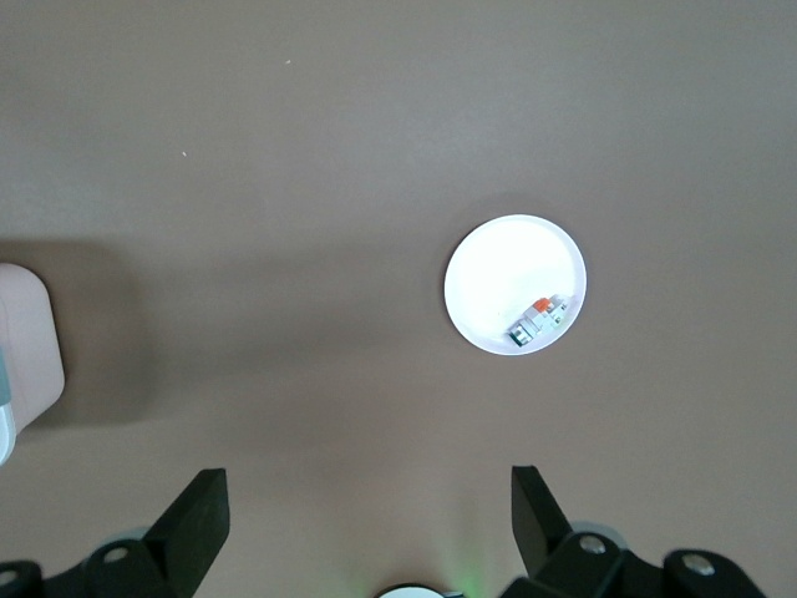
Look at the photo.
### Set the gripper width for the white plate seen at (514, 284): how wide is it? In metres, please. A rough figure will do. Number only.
0.19

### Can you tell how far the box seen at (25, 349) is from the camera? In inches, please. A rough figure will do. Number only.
22

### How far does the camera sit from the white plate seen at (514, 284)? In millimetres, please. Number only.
633

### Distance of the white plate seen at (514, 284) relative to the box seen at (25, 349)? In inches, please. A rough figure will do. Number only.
23

